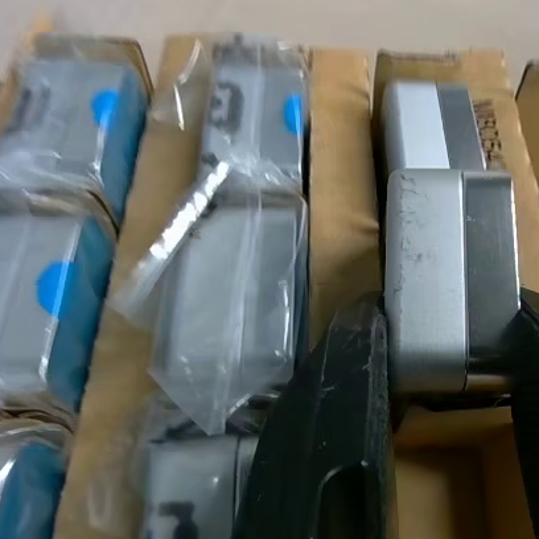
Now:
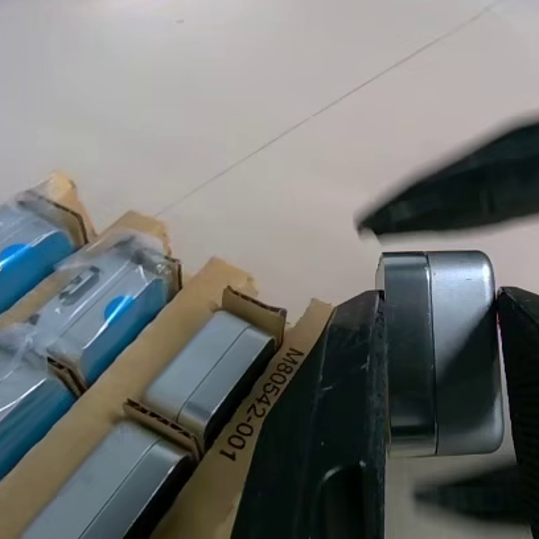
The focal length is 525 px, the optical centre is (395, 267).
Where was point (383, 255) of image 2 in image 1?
moved
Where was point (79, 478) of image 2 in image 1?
hidden
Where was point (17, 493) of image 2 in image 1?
hidden
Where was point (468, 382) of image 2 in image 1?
moved
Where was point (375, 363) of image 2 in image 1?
on the gripper
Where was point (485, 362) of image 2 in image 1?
on the gripper
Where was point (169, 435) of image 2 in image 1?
hidden
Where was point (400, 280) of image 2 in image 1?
moved
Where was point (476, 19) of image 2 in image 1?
out of view
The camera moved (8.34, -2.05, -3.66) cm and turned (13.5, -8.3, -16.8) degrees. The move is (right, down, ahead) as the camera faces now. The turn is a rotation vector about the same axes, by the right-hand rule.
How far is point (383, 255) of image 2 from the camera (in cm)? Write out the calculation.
In image 1: it moved, so can't triangulate
Estimated depth ≈ 10.6 cm
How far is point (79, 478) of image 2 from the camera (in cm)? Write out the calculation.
In image 1: hidden, so can't triangulate
Estimated depth ≈ 14.0 cm
